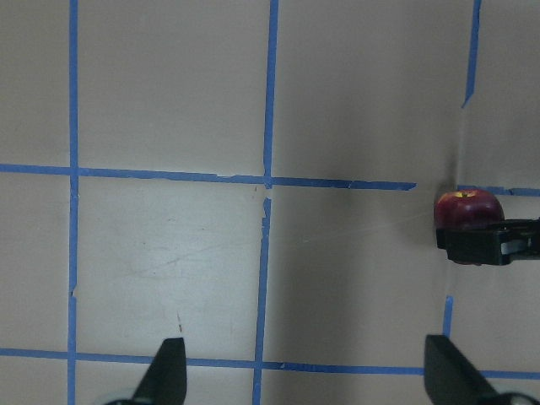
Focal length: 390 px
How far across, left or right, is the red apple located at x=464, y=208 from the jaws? right by 19.4 centimeters
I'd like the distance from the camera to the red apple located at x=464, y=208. 42.5 centimeters
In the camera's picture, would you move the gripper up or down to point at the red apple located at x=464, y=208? up
